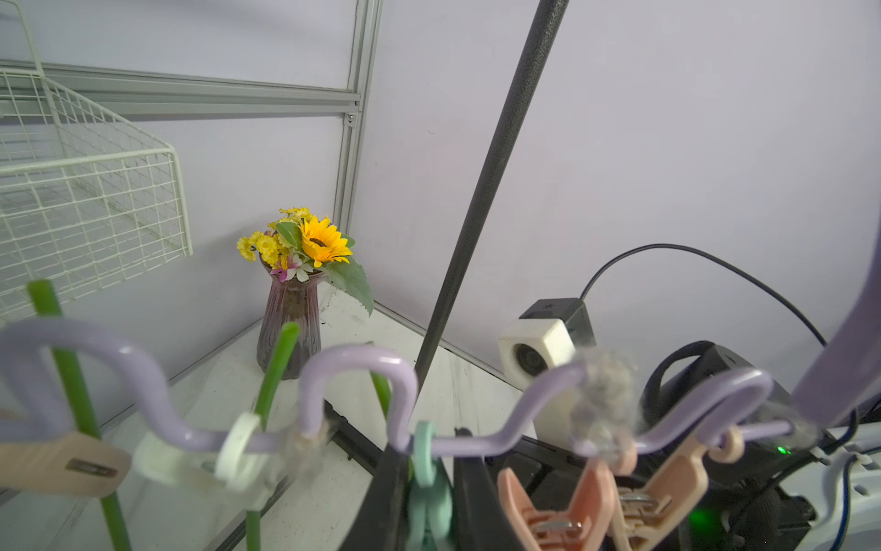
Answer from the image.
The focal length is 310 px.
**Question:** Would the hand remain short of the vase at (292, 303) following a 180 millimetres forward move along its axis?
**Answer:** Yep.

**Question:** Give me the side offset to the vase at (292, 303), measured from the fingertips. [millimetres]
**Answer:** 215 left

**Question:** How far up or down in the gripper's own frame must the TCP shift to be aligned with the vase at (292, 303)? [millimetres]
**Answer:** 165 down

